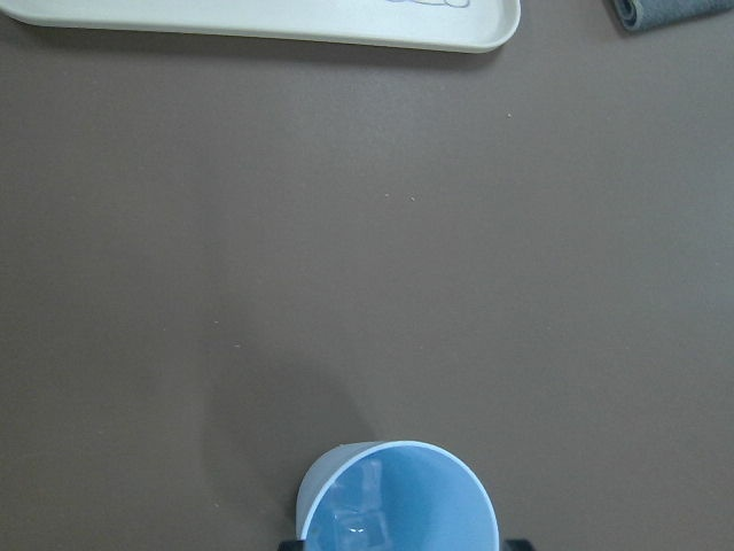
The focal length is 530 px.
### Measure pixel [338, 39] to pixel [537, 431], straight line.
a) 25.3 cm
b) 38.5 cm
a

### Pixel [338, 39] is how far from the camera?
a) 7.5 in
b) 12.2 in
b

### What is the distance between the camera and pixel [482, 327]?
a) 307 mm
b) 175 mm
a

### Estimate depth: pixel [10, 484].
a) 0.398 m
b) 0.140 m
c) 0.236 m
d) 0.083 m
c

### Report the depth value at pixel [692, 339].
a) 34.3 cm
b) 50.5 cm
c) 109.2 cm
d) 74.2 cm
a

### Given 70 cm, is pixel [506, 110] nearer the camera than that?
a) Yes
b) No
a

